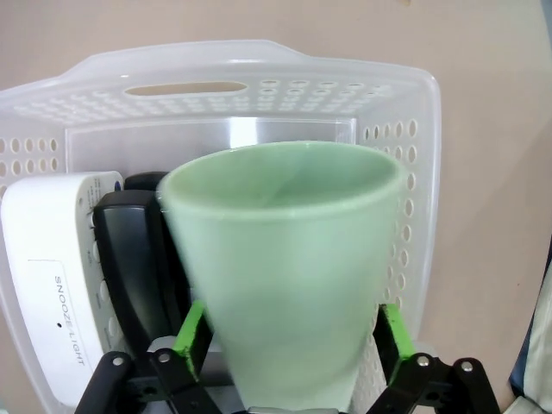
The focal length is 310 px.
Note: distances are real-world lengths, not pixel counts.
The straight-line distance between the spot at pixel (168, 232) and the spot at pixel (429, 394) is 5.0 in.
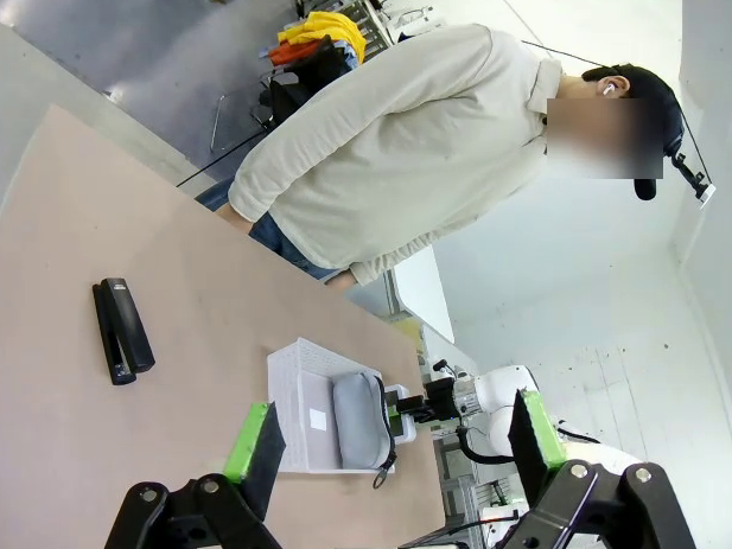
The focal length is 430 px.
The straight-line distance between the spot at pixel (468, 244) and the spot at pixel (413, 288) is 71.6 in.
